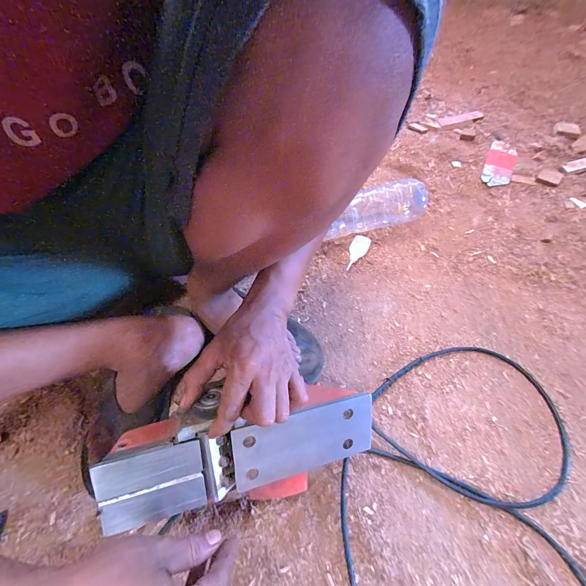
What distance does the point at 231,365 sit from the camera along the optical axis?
27.2cm

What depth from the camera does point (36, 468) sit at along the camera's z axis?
0.422 metres

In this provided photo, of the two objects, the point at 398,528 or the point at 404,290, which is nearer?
the point at 398,528

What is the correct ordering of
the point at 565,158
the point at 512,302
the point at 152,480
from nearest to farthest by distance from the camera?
the point at 152,480 → the point at 512,302 → the point at 565,158

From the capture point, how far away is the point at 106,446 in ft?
1.274

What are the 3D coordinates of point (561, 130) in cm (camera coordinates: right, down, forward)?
(75.7, -45.9, 81.6)

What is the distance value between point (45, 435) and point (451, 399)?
0.628 m

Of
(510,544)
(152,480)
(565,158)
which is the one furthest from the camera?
(565,158)

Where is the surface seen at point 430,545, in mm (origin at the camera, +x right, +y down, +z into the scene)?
(167, 307, 353)

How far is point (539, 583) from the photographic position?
0.328 meters

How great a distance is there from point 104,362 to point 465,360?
20.97 inches

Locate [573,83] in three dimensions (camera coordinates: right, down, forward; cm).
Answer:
(96.4, -71.9, 99.5)

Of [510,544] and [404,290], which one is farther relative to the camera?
[404,290]

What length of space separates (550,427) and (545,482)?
7.6 centimetres

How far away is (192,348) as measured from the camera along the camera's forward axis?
0.435 metres

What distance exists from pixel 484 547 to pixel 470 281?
415 millimetres

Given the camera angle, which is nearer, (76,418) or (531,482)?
(531,482)

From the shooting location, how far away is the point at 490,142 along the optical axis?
828 mm

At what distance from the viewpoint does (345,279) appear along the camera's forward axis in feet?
1.919

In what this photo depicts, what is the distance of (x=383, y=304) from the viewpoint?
549 millimetres

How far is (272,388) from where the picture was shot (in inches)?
10.86

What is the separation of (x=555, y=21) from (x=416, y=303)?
203.5cm

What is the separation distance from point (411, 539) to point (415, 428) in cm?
12.9
